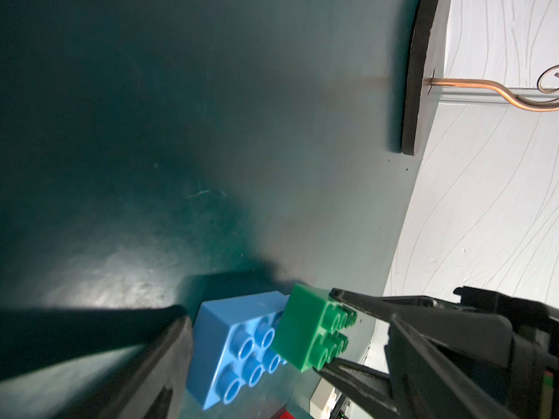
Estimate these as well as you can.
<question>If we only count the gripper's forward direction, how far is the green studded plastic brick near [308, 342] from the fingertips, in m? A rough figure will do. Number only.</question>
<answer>0.01</answer>
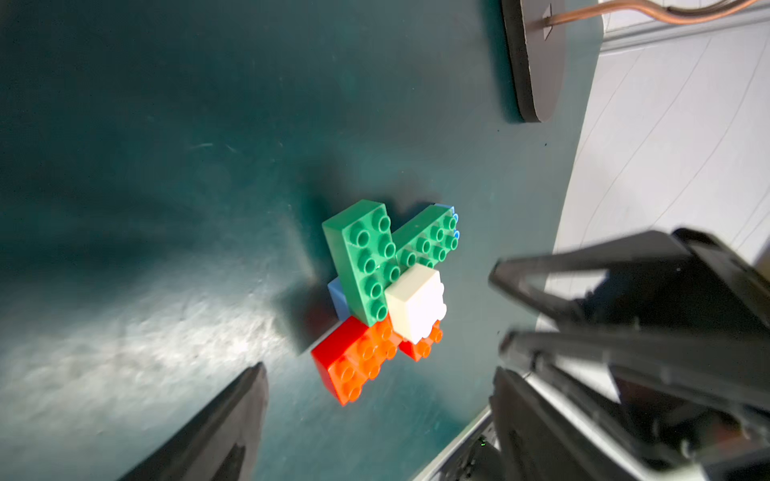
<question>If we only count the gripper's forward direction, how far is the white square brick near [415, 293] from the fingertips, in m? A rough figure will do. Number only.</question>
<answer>0.06</answer>
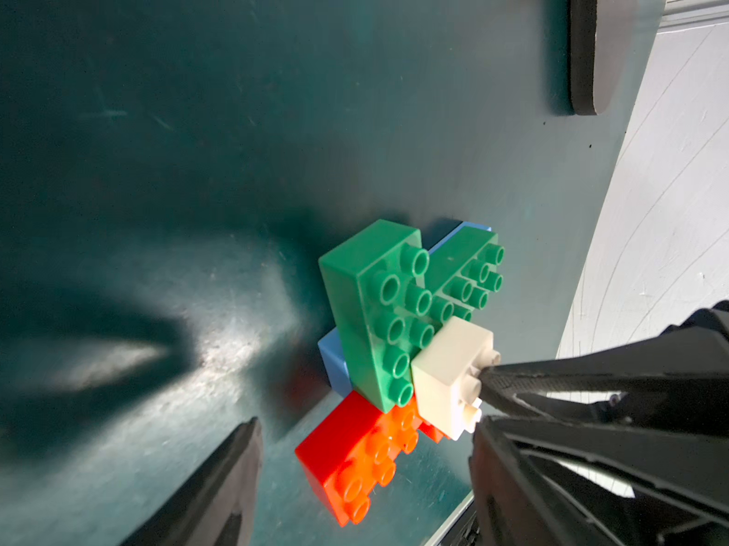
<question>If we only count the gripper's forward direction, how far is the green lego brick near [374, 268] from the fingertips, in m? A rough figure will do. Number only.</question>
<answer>0.02</answer>
